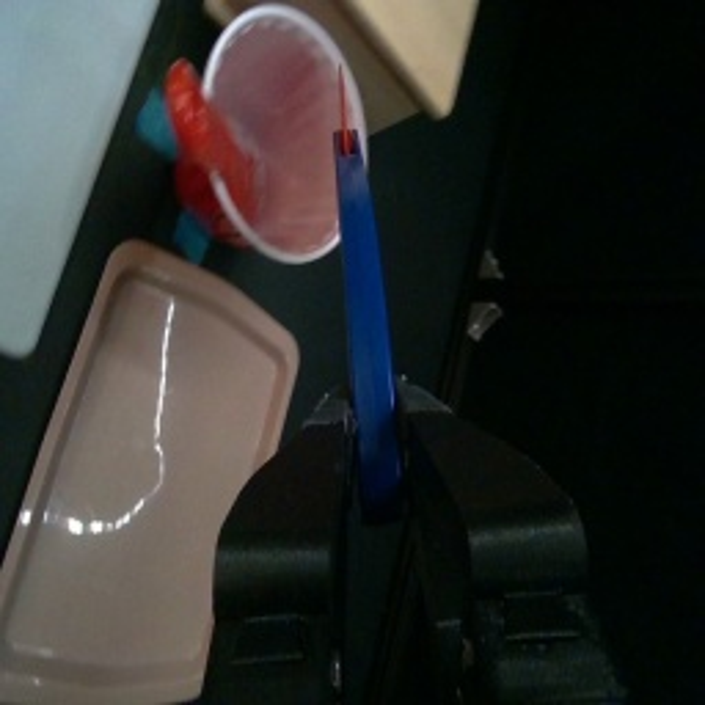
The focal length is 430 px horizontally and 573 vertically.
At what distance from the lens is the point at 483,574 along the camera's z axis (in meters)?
0.072

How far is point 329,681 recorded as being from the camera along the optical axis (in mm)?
66

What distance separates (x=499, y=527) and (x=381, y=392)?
0.174 feet

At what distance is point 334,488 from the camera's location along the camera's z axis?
0.279ft

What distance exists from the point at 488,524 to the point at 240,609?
0.043 meters

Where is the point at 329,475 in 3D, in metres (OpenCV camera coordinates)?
(-0.005, 0.019, 0.089)

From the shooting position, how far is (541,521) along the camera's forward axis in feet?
0.241

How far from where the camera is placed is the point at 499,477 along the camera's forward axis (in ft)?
0.276

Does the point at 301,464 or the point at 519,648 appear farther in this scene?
the point at 301,464

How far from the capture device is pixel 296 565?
0.235 feet

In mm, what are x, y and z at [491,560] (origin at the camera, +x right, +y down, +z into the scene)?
(23, 26, 72)

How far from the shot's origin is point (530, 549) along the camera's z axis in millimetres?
72

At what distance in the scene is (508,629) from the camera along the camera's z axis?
0.229 ft
